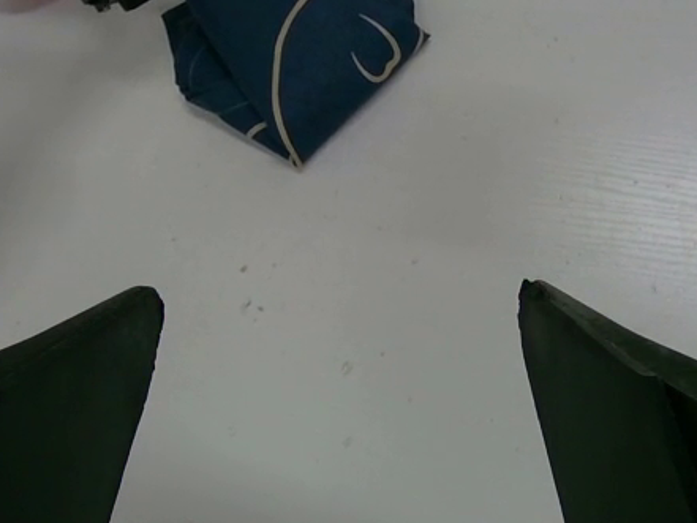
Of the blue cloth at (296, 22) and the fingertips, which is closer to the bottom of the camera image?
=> The fingertips.
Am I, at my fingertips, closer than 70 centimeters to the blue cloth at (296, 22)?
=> Yes.
